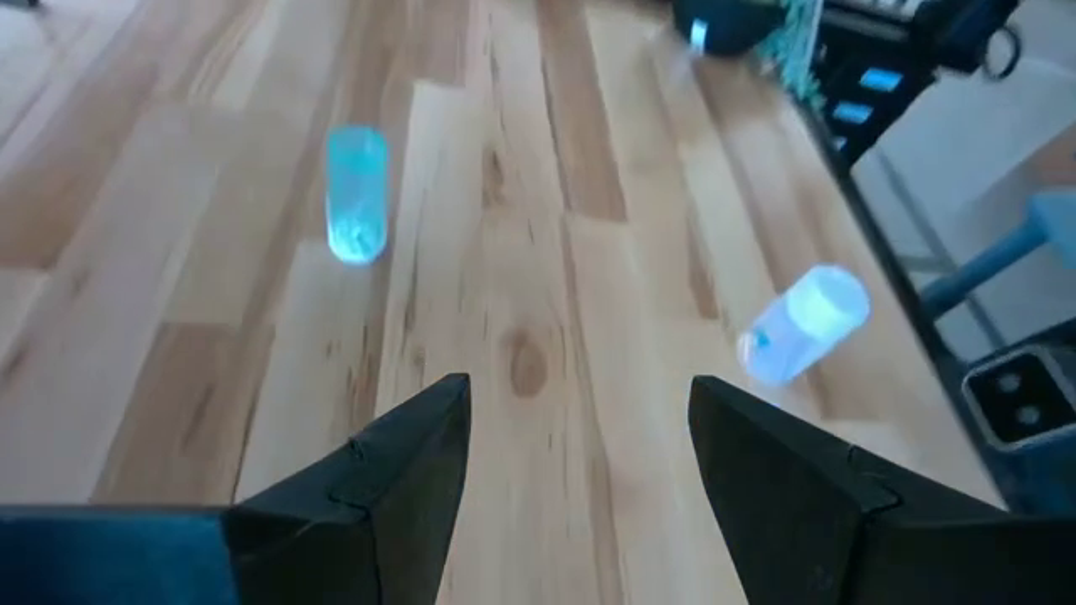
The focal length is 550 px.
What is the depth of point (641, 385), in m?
0.258
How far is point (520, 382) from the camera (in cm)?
24.2
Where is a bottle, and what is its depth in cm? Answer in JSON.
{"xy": [809, 320], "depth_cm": 24.3}
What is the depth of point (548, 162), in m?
0.334
